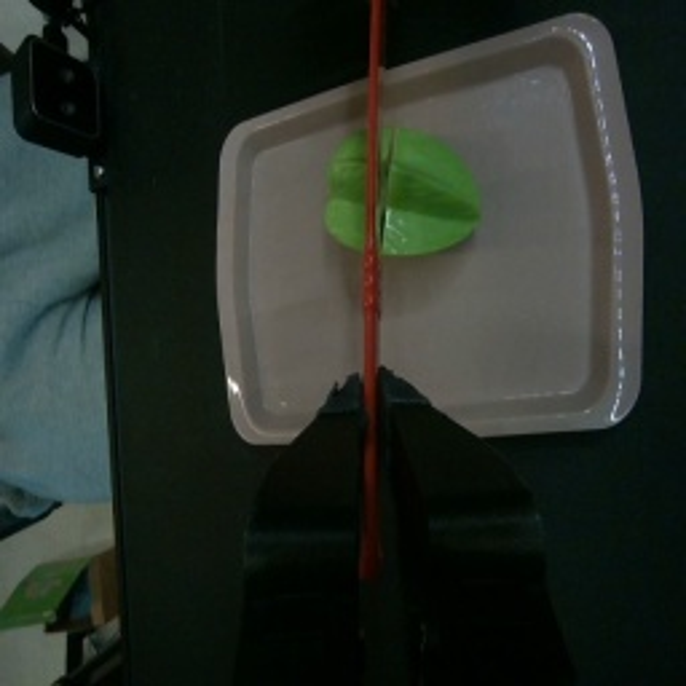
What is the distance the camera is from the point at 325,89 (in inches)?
10.33

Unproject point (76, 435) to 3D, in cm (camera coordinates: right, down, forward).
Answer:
(-32.0, 8.4, 49.6)

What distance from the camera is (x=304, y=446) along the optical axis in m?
0.093

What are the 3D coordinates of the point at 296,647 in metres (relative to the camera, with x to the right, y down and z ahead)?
(-0.008, 0.037, 0.067)

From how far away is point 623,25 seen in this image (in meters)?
0.207

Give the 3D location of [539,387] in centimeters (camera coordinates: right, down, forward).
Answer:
(9.7, 1.7, 20.9)

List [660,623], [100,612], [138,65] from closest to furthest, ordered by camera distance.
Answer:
[660,623] → [138,65] → [100,612]

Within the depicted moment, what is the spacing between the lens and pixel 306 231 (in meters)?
0.260

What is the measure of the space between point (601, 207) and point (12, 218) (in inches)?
25.49

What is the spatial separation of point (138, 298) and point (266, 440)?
0.134 metres

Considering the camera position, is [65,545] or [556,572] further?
[65,545]

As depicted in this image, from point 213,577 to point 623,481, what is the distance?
0.785 feet

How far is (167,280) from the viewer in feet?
0.973

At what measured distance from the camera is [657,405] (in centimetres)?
19.4

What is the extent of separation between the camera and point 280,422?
0.841 ft

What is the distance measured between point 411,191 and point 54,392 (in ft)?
1.603

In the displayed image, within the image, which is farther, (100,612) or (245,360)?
(100,612)

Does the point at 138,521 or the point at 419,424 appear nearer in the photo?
the point at 419,424

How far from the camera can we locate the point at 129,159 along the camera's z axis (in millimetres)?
315

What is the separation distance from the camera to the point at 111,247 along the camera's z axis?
317 millimetres

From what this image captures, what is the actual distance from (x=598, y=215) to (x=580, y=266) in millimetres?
20

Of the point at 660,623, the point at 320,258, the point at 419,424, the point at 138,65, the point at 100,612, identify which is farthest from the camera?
the point at 100,612

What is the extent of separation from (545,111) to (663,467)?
141mm
